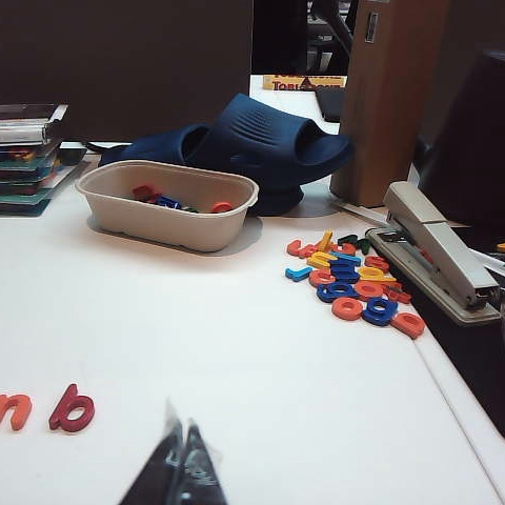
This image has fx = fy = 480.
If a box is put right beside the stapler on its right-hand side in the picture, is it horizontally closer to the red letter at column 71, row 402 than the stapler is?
no
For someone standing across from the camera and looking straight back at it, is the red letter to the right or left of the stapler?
right
